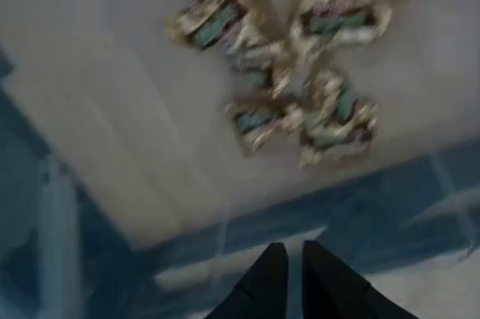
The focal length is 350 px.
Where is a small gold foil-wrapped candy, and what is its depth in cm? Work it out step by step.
Location: (263, 117)
Opposite edges: (236, 131), (293, 102)
Span in pixels = √((293 − 236)² + (131 − 102)²) = 64 px
Real span ≈ 4.2 cm
Distance from the camera = focal length × real span ÷ span in pixels = 350 × 4.2 ÷ 64 = 23.0 cm
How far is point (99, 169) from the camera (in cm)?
27.2
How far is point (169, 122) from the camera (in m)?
0.244
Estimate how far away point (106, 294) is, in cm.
29.5
